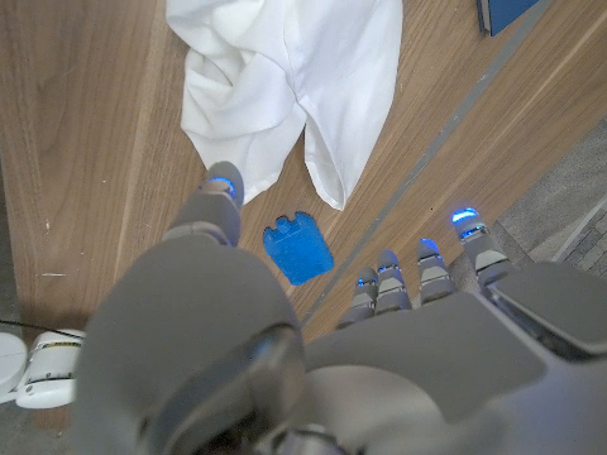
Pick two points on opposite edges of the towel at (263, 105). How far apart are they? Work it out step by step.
Physical span ≈ 22.3 cm
Edges: (182, 105), (390, 105)
Span in pixels = 390 - 182 = 208 px
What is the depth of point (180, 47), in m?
0.259
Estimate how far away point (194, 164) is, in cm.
33.4
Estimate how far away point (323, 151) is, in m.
0.315
